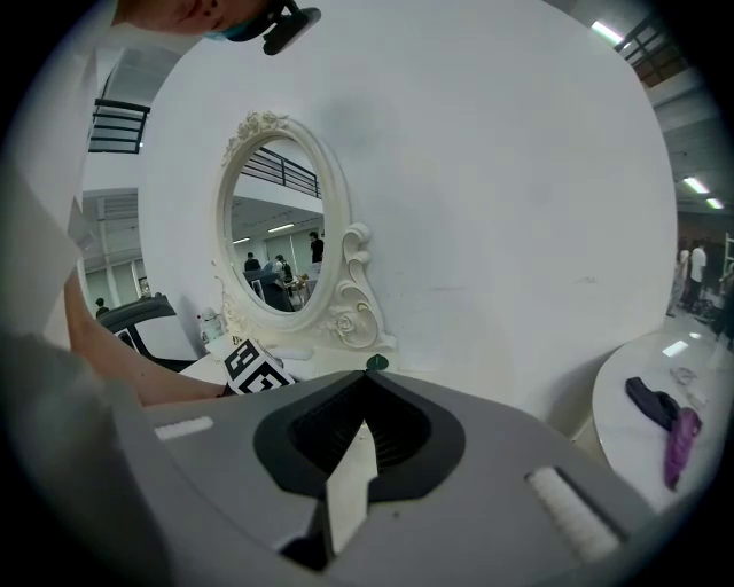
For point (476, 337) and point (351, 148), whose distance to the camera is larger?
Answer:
point (476, 337)
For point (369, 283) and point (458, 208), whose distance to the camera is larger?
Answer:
point (369, 283)
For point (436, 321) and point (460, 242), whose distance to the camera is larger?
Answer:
point (436, 321)
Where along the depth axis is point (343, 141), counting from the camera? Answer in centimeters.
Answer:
34.5
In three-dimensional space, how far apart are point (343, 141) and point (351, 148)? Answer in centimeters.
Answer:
3.0
